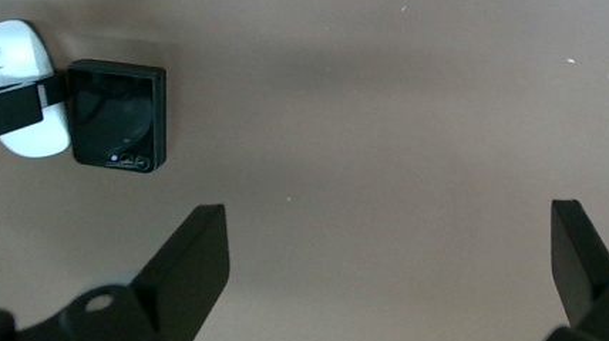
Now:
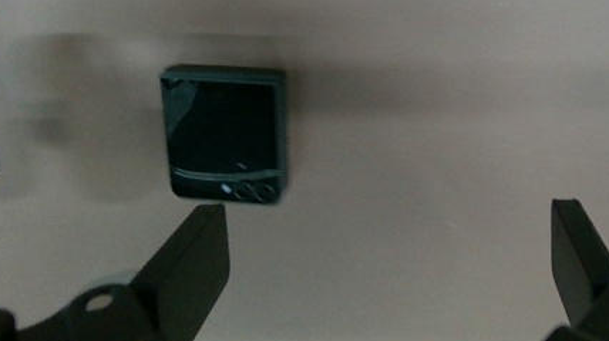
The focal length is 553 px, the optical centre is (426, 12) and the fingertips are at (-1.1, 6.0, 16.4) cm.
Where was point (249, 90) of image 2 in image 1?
[135, 82]
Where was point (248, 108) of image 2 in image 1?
[134, 97]
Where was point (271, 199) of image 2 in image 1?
[146, 168]
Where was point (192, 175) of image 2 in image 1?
[92, 147]
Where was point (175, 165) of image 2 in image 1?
[79, 138]
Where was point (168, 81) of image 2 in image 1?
[79, 72]
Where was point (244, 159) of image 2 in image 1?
[129, 136]
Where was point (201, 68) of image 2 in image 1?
[104, 63]
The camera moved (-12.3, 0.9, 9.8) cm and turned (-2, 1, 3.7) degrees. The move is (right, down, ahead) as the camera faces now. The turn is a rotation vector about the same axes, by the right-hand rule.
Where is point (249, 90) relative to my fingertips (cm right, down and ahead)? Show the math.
Same point in image 1: (135, 82)
Lens distortion: small
Without the rotation = (135, 82) rotated by (2, -1, -3.7) degrees = (128, 82)
Disparity in x = 128 - 249 = -121 px
Pixels from centre = 128 - 426 = -298 px
Depth = (focal length * move right - pixels from centre * move ahead) / disparity = (553 * (-12.3) - (-298) * 9.8) / (-121) = (-6801.9 - (-2920.4)) / (-121) = -3881.5 / (-121) = 32.1 cm
Right of the camera = (x - centre x) * depth / focal length = (249 - 426) * 32.1 / 553 = -10.3 cm
Down from the camera = (y - centre y) * depth / focal length = (90 - 12) * 32.1 / 553 = 4.5 cm
From the fingertips = (right, down, depth) - fingertips = (-10.3, 4.5, 32.1) - (-1.1, 6.0, 16.4) = (-9.2, -1.5, 15.7) cm
Is that point where the fingertips would close? no
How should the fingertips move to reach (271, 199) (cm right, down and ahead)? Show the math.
Same point in image 1: (146, 168)
Lens distortion: small
Without the rotation = (146, 168) rotated by (2, -1, -3.7) degrees = (147, 167)
Disparity in x = 147 - 271 = -124 px
Pixels from centre = 147 - 426 = -279 px
Depth = (focal length * move right - pixels from centre * move ahead) / disparity = (553 * (-12.3) - (-279) * 9.8) / (-124) = (-6801.9 - (-2734.2)) / (-124) = -4067.7 / (-124) = 32.8 cm
Right of the camera ~ -9.3 cm
Down from the camera ~ 11.2 cm
From the fingertips = (right, down, depth) - fingertips = (-9.3, 11.2, 32.8) - (-1.1, 6.0, 16.4) = (-8.2, 5.2, 16.4) cm
Is that point where the fingertips would close? no
